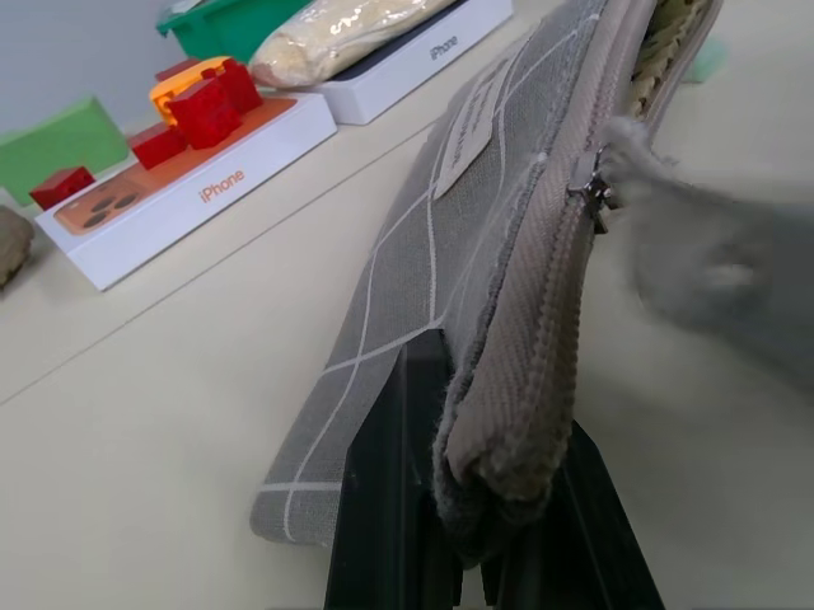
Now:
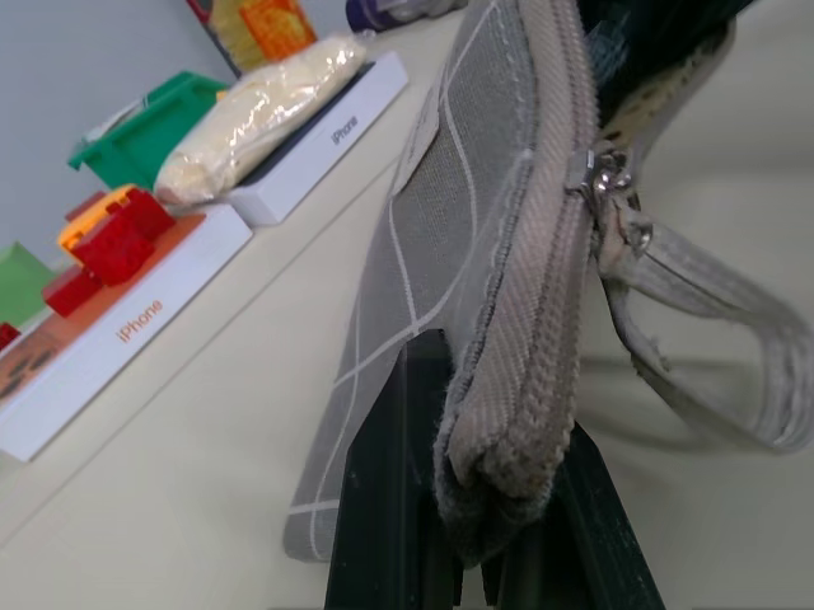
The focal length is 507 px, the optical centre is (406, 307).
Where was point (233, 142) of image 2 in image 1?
[337, 33]
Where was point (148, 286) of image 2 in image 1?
[234, 154]
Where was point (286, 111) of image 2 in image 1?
[393, 14]
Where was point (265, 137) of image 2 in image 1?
[368, 36]
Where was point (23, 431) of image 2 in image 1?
[103, 262]
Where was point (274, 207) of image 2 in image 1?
[364, 107]
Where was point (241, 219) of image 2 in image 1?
[329, 112]
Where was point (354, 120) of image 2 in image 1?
[454, 39]
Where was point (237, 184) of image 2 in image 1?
[331, 78]
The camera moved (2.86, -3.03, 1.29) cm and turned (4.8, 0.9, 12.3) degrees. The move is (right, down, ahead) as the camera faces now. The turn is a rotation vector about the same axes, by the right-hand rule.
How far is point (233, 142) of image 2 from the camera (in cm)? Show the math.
In image 1: (337, 33)
Lens distortion: small
Without the rotation = (337, 33) rotated by (-4.8, -0.9, -12.3) degrees = (281, 105)
Shift in x = 281 - 233 = 48 px
Pixels from centre = 281 - 406 = -125 px
Depth = (focal length * move right - pixels from centre * move ahead) / shift = (507 * 2.86 - (-125) * 1.29) / 48 = (1450.02 - (-161.25)) / 48 = 1611.27 / 48 = 33.6 cm
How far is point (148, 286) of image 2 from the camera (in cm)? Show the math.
In image 1: (234, 154)
Lens distortion: small
Without the rotation = (234, 154) rotated by (-4.8, -0.9, -12.3) degrees = (205, 238)
Shift in x = 205 - 148 = 57 px
Pixels from centre = 205 - 406 = -201 px
Depth = (focal length * move right - pixels from centre * move ahead) / shift = (507 * 2.86 - (-201) * 1.29) / 57 = (1450.02 - (-259.29)) / 57 = 1709.31 / 57 = 30.0 cm
